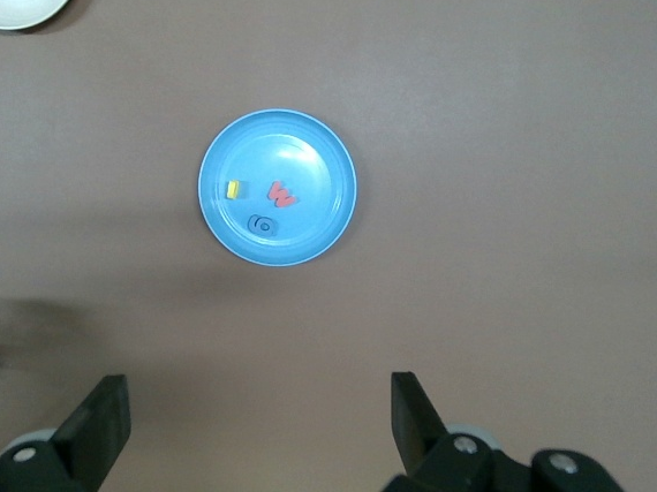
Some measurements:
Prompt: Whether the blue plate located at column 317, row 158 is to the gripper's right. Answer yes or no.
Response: yes

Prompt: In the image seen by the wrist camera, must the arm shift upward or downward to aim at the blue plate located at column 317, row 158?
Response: up

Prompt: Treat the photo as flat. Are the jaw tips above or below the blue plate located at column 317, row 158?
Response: below

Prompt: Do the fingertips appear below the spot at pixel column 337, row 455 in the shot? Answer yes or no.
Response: no

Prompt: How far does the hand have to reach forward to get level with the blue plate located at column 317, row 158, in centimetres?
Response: 41.5 centimetres

